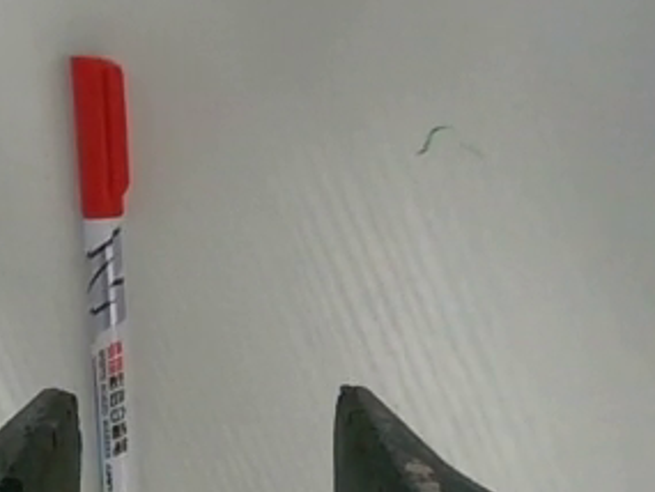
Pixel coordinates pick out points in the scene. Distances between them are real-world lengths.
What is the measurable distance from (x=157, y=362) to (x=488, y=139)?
10.9 centimetres

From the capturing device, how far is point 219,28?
0.852ft

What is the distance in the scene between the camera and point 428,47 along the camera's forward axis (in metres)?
0.273

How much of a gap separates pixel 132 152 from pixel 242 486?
0.096 meters

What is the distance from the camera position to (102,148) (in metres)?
0.248

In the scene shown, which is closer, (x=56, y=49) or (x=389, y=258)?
(x=56, y=49)

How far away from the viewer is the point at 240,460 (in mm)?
271

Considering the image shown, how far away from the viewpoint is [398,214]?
275mm

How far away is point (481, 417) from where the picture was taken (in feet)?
0.938

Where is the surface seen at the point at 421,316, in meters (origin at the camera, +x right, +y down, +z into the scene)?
(0.025, 0.020, 0.279)

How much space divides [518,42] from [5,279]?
0.152 metres

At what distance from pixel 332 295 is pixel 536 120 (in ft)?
0.244

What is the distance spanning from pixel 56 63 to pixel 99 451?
102 millimetres

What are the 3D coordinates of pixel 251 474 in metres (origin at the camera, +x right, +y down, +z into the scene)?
(-0.021, 0.063, 0.272)

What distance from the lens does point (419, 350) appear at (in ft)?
0.919

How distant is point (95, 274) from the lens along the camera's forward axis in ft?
0.827

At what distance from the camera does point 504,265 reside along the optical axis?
0.931 feet

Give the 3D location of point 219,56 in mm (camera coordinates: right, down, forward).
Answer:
(-29, -49, 260)

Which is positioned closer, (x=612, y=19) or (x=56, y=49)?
(x=56, y=49)
